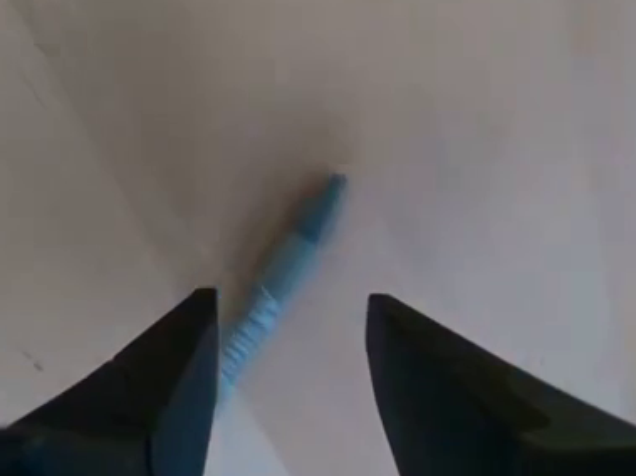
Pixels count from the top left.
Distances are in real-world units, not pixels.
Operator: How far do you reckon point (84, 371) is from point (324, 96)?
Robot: 7.2 cm
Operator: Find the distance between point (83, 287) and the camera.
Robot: 9.9 cm
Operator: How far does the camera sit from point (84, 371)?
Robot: 10.6 cm
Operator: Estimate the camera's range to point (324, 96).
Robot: 9.9 cm
